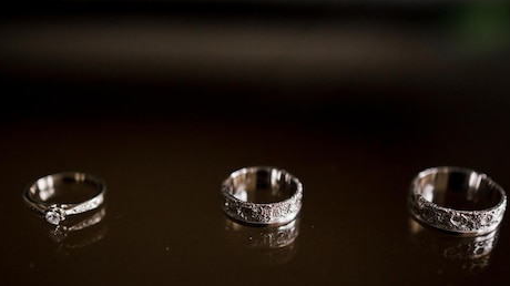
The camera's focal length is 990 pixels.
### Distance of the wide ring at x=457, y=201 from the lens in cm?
23.6

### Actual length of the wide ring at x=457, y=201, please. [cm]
2.2

